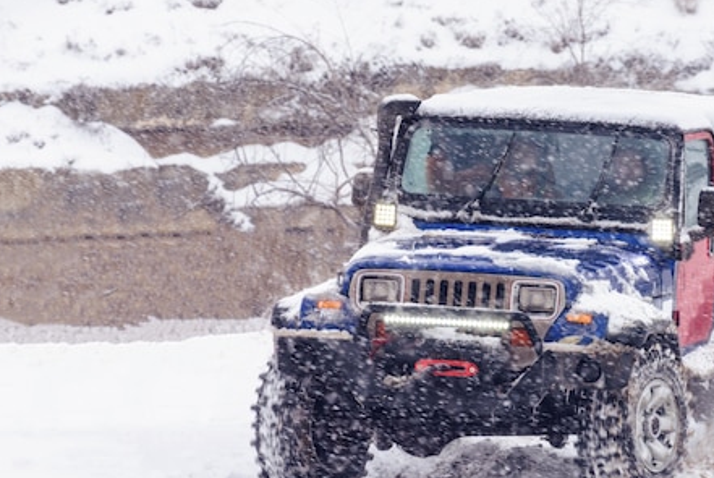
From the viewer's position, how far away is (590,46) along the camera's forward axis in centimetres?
5521

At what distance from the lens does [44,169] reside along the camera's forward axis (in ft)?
174

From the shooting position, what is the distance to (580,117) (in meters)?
19.3

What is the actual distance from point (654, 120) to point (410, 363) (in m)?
2.95

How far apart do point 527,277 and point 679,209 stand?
236cm

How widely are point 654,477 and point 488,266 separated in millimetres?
1507

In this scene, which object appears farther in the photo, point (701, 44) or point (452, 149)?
point (701, 44)

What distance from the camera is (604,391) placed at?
55.0 ft

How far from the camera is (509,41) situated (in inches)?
2218

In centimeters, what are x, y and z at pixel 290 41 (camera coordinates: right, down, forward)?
(-110, -328, 5616)

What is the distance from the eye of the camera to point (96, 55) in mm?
57202

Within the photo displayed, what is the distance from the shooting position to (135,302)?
168ft

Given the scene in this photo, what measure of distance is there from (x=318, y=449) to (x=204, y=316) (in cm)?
3247

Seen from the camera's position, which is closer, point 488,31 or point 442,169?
point 442,169

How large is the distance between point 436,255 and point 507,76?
1481 inches

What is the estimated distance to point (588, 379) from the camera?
16.7 metres

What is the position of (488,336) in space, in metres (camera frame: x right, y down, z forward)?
(0.65, 0.48, 16.74)

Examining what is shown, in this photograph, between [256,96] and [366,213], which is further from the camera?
[256,96]

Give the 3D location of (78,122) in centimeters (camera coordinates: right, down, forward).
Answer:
(-454, -190, 5504)

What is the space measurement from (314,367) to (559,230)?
2117 mm

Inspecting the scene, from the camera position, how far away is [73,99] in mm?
55546
